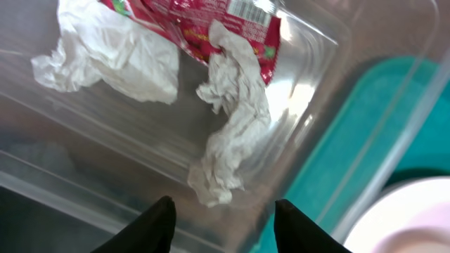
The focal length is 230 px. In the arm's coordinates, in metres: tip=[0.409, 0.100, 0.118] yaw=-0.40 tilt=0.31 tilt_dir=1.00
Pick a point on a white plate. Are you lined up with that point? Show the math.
White plate: pixel (403, 225)
Spot straight below the gripper: (219, 158)
Offset right in the picture ≈ 0.190 m
Offset up in the picture ≈ -0.085 m
Picture right, in the arm's axes = (cos(yaw), sin(yaw)) = (cos(-0.40), sin(-0.40)) = (0.921, -0.389)
Picture up, in the arm's axes = (-sin(yaw), cos(yaw)) = (0.389, 0.921)
Move = offset right * picture right + offset up * picture up = 0.190 * (0.921, -0.389) + (-0.085) * (0.389, 0.921) = (0.142, -0.152) m
Target = tip + move = (0.409, 0.100) + (0.142, -0.152) = (0.551, -0.052) m
Distance to move = sqrt(0.142^2 + (-0.152)^2) = 0.208 m
Lined up (within 0.02 m)? 0.208 >= 0.02, so no
